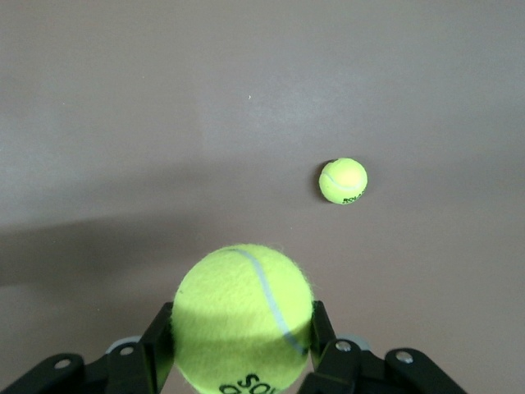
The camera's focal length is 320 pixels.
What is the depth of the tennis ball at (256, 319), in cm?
13.8
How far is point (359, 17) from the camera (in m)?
0.457
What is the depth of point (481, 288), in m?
0.552
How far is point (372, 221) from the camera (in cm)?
51.4
